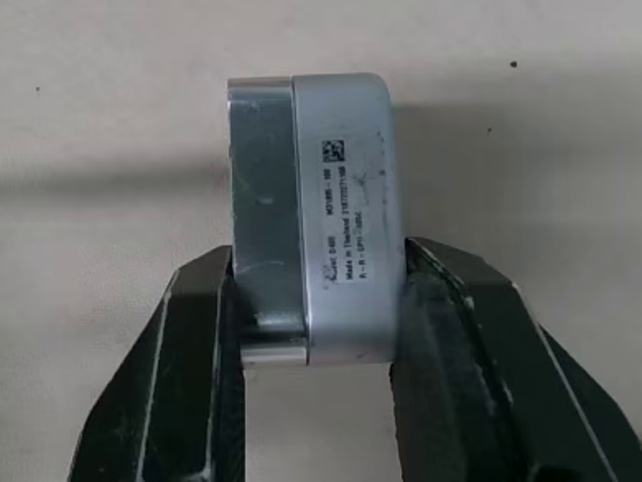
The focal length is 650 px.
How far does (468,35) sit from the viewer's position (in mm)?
138

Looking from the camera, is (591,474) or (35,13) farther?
(35,13)

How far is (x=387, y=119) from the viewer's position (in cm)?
9.0

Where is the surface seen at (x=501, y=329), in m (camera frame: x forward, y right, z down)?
(0.071, 0.019, 0.009)

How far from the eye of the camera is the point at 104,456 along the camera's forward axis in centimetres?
6.0

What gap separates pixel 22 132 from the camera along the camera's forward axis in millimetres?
117

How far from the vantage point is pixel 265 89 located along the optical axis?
89 millimetres

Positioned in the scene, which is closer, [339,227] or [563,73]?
[339,227]

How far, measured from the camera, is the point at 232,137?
0.287ft

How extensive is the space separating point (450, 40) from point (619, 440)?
0.312ft

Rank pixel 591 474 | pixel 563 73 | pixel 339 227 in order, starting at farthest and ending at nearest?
pixel 563 73 → pixel 339 227 → pixel 591 474

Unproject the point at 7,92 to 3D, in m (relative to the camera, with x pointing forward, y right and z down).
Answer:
(0.118, -0.060, -0.028)

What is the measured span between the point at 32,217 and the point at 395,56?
7.9 centimetres

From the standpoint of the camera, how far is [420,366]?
0.253ft

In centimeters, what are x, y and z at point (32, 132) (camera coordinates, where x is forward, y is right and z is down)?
(11.8, -5.5, -2.1)

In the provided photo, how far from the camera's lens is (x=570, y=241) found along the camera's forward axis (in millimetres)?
134

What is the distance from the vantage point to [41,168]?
11.7cm

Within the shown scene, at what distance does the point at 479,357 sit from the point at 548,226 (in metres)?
0.072

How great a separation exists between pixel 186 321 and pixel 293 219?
20 millimetres

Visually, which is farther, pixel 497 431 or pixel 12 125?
pixel 12 125

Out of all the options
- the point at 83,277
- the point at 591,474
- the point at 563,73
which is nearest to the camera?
the point at 591,474

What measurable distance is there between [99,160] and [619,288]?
0.105 metres

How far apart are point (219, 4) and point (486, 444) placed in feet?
0.333
